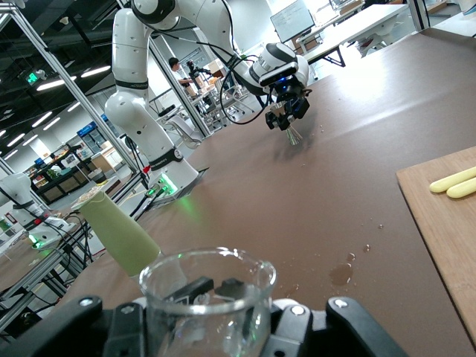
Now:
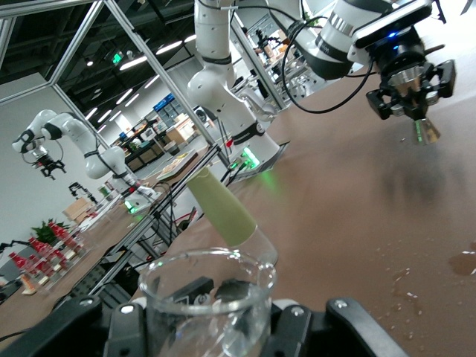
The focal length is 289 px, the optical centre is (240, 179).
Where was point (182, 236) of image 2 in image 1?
[89, 270]
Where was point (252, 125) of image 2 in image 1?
[170, 150]
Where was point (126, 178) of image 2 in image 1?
[30, 208]
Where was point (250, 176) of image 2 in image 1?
[168, 202]
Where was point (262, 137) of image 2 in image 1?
[180, 163]
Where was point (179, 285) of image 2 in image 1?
moved
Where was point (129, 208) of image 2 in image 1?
[33, 243]
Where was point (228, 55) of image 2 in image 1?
[146, 79]
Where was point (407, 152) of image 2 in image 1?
[306, 176]
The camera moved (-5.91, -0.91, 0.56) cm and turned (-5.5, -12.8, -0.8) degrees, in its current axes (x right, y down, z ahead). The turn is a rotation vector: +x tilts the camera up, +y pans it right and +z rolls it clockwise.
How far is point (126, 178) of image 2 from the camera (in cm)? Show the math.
Match in image 1: (30, 208)
Lens distortion: small
Without the rotation = (30, 208) rotated by (5.5, 12.8, 0.8) degrees = (117, 176)
Shift in x = 117 − 126 = -9 px, too small to triangulate
Depth ≈ 168.1 cm
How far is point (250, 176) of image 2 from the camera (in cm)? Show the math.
Match in image 1: (168, 202)
Lens distortion: small
Without the rotation = (168, 202) rotated by (5.5, 12.8, 0.8) degrees = (234, 173)
Shift in x = 234 − 250 = -16 px
Pixels from centre = 234 − 240 = -6 px
Depth = (focal length × move right − pixels from centre × move ahead) / shift = (289 × (-5.91) − (-6) × 0.56) / (-16) = (-1707.99 − (-3.36)) / (-16) = -1704.63 / (-16) = 106.5 cm
